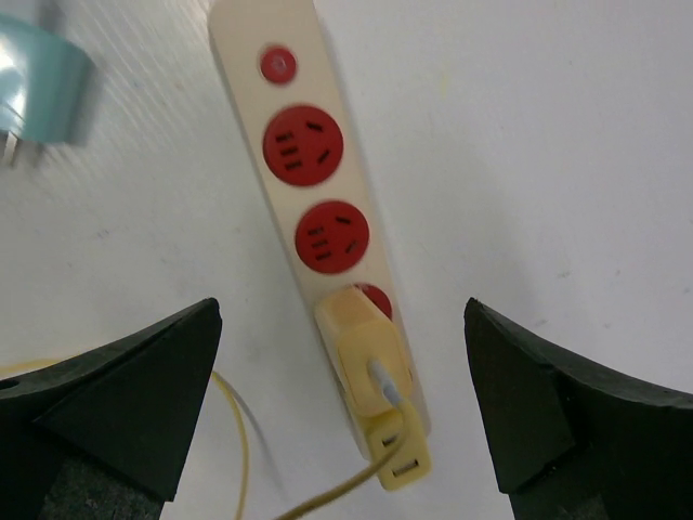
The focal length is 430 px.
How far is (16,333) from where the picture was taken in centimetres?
20.5

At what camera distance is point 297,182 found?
194mm

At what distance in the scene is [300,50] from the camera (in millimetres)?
182

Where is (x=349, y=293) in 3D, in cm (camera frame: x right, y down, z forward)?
(-0.3, 1.7, 20.3)

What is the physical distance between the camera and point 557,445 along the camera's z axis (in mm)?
78

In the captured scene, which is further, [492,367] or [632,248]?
[632,248]

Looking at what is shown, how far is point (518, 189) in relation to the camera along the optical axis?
26.1 centimetres

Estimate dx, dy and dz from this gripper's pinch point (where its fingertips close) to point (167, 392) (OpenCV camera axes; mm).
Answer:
(-43, 16, -40)

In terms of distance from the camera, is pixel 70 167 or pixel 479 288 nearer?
pixel 70 167

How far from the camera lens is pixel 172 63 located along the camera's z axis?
0.195 meters

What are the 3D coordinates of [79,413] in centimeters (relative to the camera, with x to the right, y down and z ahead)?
(-4.9, 2.8, 7.5)

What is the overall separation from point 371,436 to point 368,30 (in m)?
0.196

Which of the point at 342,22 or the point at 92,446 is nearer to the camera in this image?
the point at 92,446

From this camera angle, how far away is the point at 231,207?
0.218 meters

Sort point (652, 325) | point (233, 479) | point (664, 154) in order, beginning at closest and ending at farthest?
point (233, 479) → point (664, 154) → point (652, 325)

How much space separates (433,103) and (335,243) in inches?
3.87

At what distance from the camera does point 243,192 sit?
217 mm

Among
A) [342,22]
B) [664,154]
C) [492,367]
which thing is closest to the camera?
[492,367]

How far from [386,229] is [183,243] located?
0.109 metres

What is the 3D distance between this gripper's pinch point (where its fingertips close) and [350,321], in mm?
26

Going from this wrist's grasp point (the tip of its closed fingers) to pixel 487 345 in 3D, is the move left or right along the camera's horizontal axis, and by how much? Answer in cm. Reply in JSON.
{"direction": "right", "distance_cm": 4.3}

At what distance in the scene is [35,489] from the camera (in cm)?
6.8

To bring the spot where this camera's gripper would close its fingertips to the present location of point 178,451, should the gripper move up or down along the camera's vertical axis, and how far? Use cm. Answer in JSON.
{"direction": "down", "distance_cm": 3.5}

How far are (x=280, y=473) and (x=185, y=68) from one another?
0.775ft

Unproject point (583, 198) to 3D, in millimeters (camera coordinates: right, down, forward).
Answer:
(149, -39, 276)

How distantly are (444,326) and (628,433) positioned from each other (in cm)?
21.5

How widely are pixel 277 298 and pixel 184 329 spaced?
11.6 centimetres
